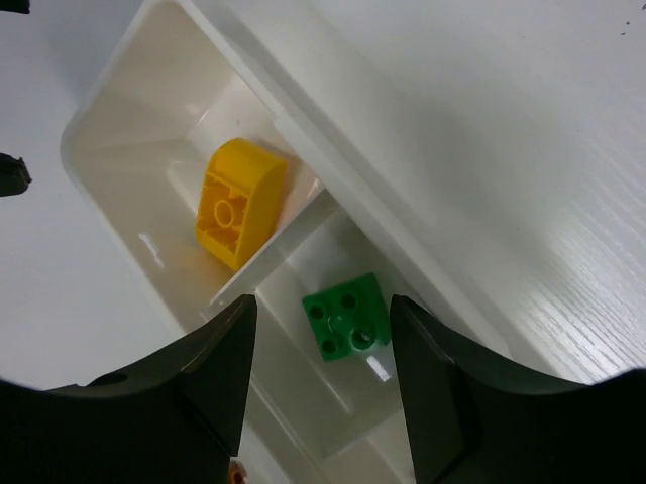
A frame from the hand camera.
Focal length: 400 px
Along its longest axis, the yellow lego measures 5.9 centimeters.
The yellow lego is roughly 4.0 centimeters across.
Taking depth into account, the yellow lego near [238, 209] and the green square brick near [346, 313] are 7.3 centimeters apart.
